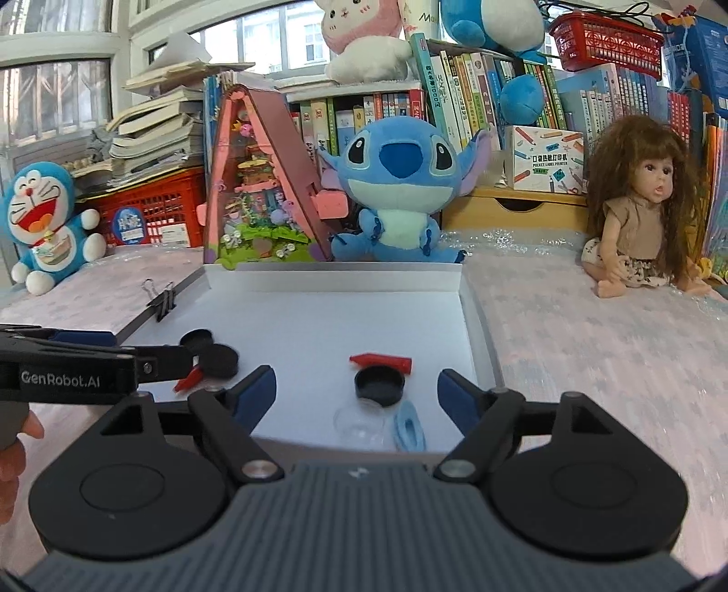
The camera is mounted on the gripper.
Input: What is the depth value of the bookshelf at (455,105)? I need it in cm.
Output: That's 46.4 centimetres.
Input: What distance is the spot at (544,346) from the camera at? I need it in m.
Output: Roughly 0.260 metres from the viewpoint.
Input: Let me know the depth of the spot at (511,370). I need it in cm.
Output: I'd say 23.9 centimetres.
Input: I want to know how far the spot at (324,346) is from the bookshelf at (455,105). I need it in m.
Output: Estimated: 0.425 metres.
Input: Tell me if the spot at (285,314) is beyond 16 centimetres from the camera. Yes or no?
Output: Yes.
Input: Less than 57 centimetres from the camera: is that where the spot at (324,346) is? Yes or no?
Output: Yes.
